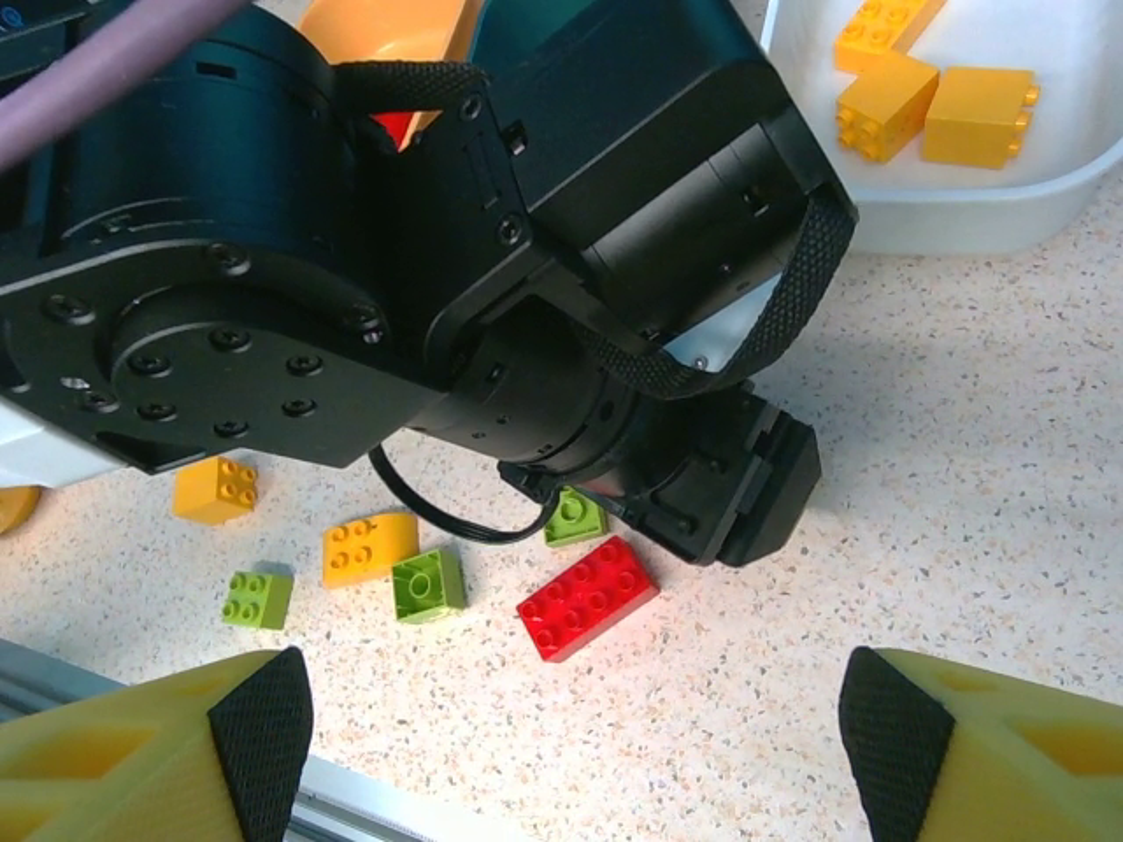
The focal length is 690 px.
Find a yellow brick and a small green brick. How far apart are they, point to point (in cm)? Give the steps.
Yellow brick: at (883, 109), depth ≈ 34.3 cm
Small green brick: at (427, 579), depth ≈ 36.9 cm
Gap across the image ≈ 33.7 cm
Depth gap = 36.9 − 34.3 = 2.6 cm
Total distance = √(gap across the image² + depth gap²) = √(33.7² + 2.6²) = 33.8 cm
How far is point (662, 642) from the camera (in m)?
0.329
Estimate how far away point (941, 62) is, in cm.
37.3
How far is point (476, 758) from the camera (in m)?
0.344
